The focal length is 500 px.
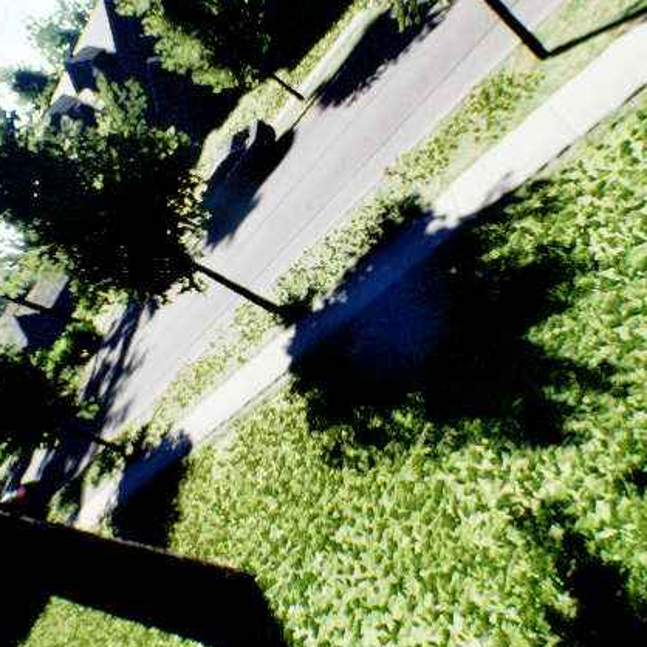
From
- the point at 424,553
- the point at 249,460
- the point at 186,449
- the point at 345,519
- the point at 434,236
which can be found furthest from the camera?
the point at 186,449

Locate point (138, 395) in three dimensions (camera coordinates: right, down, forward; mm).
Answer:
(-6600, 2453, 17809)

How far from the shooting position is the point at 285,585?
6.30 m

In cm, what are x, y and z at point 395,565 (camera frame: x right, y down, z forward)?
(66, 224, 507)

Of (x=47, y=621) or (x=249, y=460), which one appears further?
(x=47, y=621)

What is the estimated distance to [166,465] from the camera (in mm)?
12115

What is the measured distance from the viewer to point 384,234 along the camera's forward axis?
8.52 metres

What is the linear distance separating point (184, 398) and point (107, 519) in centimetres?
389

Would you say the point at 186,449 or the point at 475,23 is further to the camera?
the point at 186,449

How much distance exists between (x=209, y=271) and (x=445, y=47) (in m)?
7.18

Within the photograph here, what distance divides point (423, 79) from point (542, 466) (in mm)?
9092

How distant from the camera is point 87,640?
10.4 metres

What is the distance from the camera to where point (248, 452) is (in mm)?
9044

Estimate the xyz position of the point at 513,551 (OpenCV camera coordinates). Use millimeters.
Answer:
(1437, 1705, 4136)

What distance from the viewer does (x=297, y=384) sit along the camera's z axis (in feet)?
29.0

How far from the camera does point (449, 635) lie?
4240 mm

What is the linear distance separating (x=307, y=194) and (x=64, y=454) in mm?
18499

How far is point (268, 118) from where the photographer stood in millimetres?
22608

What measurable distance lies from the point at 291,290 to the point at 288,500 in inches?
192

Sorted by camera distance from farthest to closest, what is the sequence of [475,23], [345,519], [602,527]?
[475,23], [345,519], [602,527]

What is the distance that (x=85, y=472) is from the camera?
59.4ft

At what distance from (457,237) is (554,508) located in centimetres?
395

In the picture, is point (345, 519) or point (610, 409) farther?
point (345, 519)
